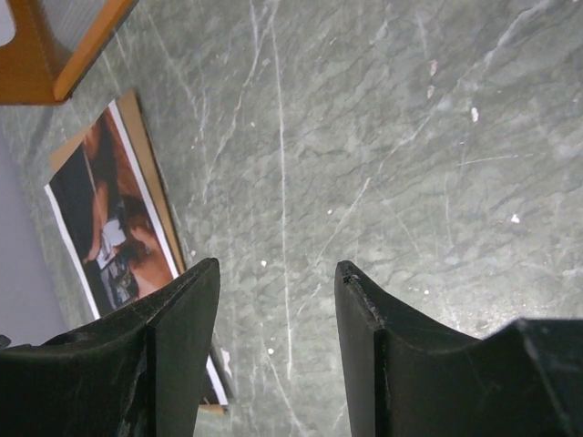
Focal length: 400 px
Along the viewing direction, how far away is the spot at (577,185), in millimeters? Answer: 213 mm.
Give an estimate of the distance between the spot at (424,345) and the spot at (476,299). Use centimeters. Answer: 22.2 cm.
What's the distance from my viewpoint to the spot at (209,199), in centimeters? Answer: 41.8 cm.
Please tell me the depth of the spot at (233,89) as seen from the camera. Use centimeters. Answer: 36.2 cm.
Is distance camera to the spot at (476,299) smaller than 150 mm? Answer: No.
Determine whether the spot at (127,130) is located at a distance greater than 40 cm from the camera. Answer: Yes.
